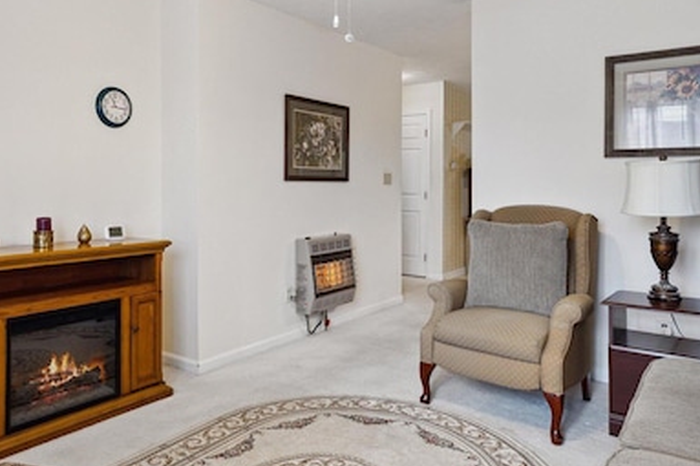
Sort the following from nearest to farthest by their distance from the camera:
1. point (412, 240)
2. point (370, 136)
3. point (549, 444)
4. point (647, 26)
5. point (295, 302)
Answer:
point (549, 444), point (647, 26), point (295, 302), point (370, 136), point (412, 240)

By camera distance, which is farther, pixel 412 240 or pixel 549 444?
pixel 412 240

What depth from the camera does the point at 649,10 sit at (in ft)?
10.8

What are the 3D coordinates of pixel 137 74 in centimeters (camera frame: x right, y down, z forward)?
(-139, -104, 335)

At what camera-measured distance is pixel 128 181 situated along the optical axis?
3338mm

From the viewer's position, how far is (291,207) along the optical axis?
4.15 metres

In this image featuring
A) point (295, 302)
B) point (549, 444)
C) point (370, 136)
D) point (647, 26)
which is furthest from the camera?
point (370, 136)

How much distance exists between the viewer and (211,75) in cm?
340

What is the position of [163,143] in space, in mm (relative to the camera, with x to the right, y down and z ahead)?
(-1271, -609, 3522)

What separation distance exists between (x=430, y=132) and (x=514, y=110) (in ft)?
10.5

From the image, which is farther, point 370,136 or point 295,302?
point 370,136

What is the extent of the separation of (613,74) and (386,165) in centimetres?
227

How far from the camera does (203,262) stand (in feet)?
11.3

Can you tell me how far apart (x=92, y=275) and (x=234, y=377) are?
1.07 metres

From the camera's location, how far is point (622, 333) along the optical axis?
309 cm

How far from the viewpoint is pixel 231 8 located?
138 inches

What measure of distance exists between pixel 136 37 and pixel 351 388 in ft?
8.45

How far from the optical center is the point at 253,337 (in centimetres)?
385

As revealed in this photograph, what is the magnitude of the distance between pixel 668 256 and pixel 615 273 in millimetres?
533

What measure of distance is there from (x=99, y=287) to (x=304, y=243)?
1719mm

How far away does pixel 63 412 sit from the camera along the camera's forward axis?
2.59m

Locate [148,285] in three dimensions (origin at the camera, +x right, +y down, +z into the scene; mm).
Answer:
(-1137, 297, 2956)

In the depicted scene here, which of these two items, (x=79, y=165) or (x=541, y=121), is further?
(x=541, y=121)
